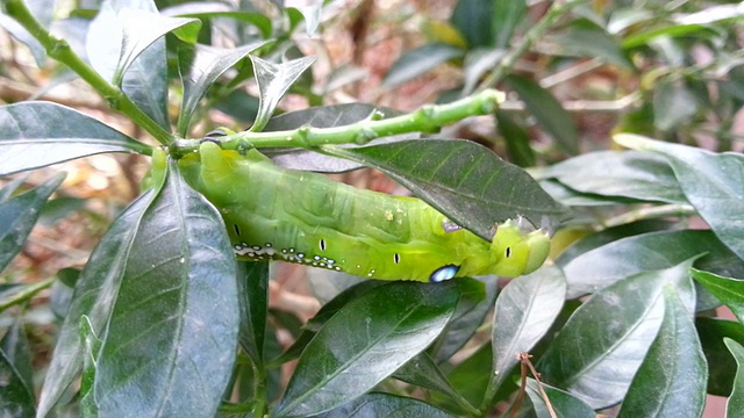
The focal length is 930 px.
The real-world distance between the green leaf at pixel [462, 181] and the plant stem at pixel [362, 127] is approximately 3 cm.
